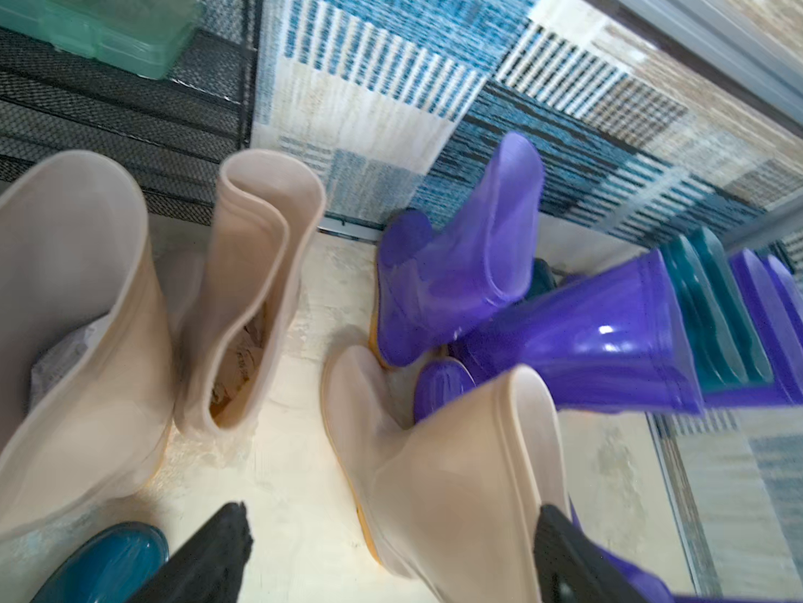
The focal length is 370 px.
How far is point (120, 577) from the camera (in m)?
0.295
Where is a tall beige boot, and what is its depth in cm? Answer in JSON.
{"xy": [25, 273], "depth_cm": 18.8}
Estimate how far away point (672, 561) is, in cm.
59.1
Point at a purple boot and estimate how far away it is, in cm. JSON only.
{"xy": [452, 275], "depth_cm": 30.3}
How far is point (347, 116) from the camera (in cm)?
42.4
